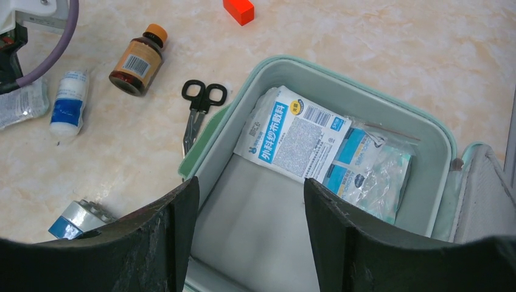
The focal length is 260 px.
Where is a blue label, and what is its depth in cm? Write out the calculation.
Pixel: (273, 131)
Edge pixels: (264, 160), (282, 103)
Size in pixels = √((282 - 264)² + (160 - 103)²) = 60 px
True size ≈ 7.1 cm
Depth = focal length × true size / size in pixels = 260 × 7.1 / 60 = 30.8 cm
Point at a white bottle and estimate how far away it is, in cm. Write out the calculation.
Pixel: (72, 91)
Edge pixels: (64, 137), (75, 70)
Size in pixels = √((75 - 64)² + (137 - 70)²) = 68 px
True size ≈ 9.0 cm
Depth = focal length × true size / size in pixels = 260 × 9.0 / 68 = 34.4 cm
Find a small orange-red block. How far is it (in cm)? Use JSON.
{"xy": [237, 12], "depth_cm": 39.8}
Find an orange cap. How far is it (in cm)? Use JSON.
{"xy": [154, 28], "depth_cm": 36.2}
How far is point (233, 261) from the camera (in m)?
0.295
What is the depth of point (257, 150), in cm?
30.6
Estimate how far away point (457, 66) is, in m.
0.397
